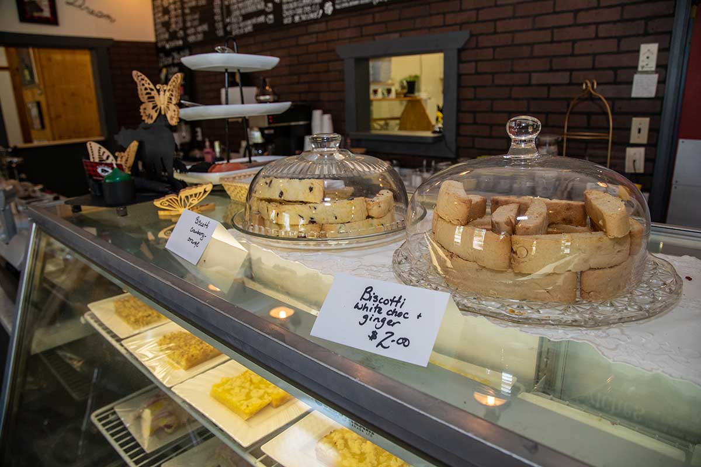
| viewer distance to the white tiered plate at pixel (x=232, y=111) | 140.7 cm |
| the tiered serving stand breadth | 29.0 cm |
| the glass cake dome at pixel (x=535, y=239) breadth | 32.5 cm |
